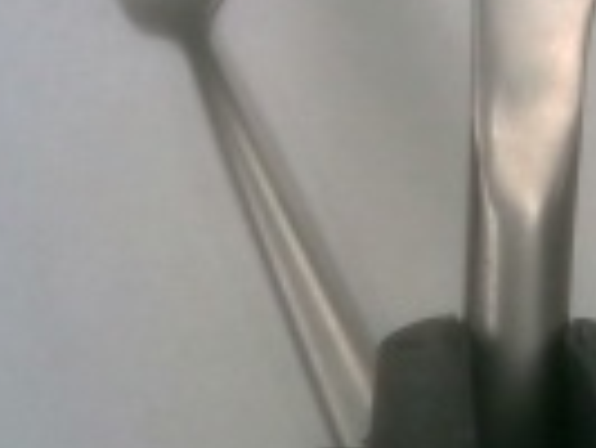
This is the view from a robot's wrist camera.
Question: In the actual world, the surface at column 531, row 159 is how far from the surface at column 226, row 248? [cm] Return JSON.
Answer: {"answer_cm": 10.8}

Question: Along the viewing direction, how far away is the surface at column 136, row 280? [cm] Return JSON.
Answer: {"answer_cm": 19.3}

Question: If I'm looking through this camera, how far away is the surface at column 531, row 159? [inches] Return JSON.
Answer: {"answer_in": 3.5}

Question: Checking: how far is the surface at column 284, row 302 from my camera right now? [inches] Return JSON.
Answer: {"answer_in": 7.3}

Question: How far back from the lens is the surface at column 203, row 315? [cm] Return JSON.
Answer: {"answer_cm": 18.7}

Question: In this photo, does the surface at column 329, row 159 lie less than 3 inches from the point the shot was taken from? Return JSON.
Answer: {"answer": false}

